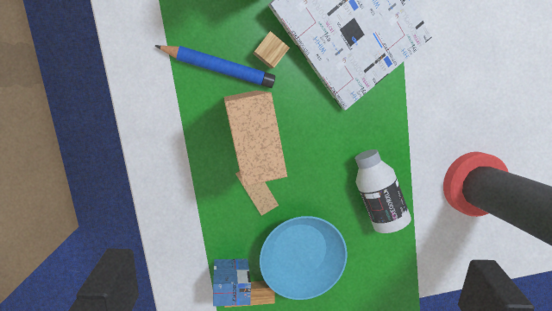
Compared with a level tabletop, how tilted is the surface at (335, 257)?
approx. 53°
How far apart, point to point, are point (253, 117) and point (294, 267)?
approx. 26.6 centimeters
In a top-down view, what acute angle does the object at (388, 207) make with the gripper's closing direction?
approx. 64°
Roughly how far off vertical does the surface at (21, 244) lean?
approx. 0°
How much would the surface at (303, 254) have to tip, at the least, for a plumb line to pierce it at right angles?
approx. 0°
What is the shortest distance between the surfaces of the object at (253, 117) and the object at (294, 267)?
approx. 8.6 centimeters
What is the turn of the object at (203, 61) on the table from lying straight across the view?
approx. 16°
